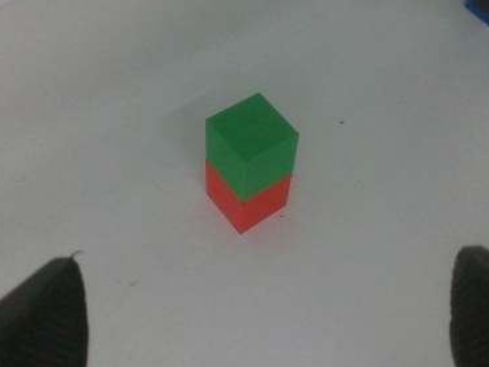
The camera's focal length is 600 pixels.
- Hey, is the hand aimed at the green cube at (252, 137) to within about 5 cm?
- No.
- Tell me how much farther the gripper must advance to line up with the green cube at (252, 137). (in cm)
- About 30.6 cm.
